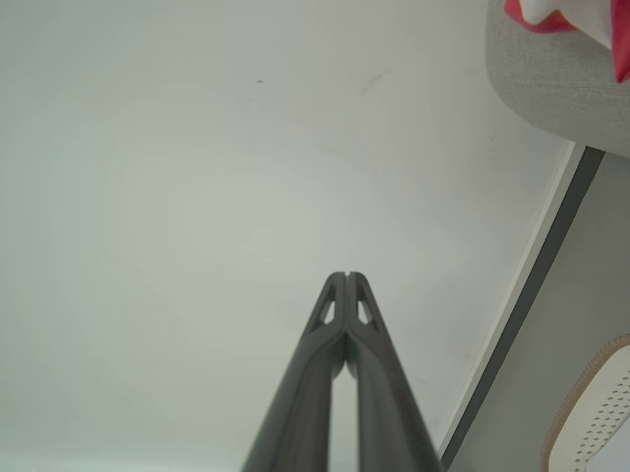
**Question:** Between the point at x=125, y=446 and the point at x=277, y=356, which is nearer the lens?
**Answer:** The point at x=277, y=356.

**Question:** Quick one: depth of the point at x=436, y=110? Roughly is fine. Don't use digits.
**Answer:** Twenty inches.

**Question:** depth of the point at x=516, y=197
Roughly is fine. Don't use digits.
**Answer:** Twenty-one inches.

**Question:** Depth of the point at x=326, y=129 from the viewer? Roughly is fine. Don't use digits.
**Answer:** Twenty inches.

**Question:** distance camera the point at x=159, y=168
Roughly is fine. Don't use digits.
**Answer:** Twenty-two inches.

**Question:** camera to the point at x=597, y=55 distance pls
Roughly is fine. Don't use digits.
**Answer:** Seven inches.

